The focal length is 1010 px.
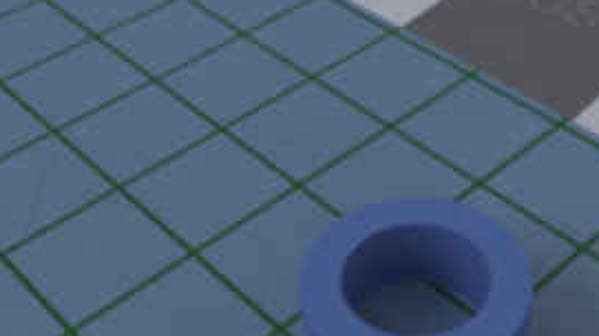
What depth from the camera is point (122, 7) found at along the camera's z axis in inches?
13.48

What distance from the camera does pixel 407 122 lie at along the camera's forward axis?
0.934 feet

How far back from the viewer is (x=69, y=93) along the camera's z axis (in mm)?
308

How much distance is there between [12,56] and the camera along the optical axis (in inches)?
12.83

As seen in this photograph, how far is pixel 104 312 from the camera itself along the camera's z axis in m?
0.243

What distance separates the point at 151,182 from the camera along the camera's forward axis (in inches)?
10.84
